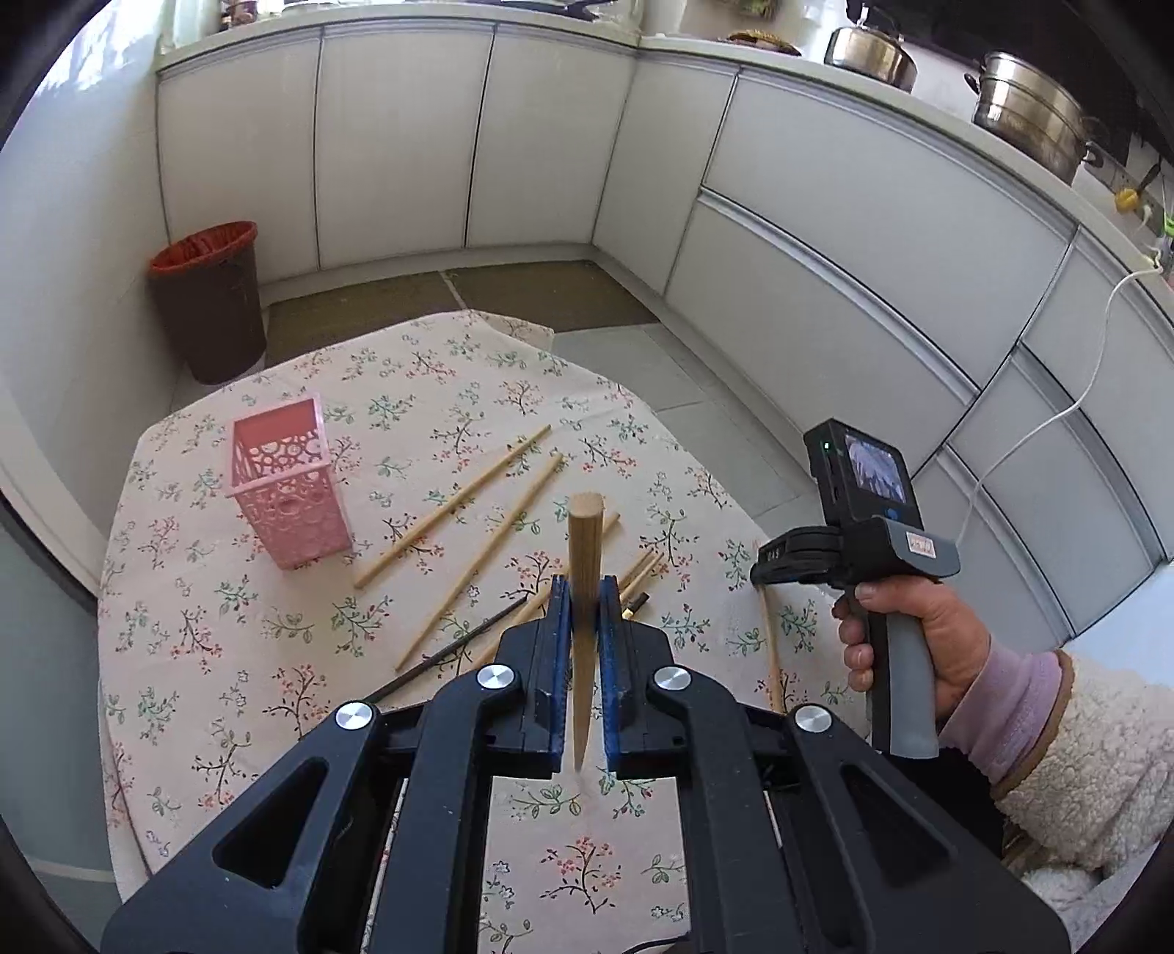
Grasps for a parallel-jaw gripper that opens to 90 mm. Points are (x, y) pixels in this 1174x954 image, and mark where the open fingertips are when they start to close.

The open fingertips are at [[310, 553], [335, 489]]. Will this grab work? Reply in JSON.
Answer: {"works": false, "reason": "finger_hits_object"}

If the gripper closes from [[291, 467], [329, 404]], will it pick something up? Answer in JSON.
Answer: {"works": true}

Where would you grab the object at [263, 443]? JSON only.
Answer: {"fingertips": [[233, 511], [346, 478]]}

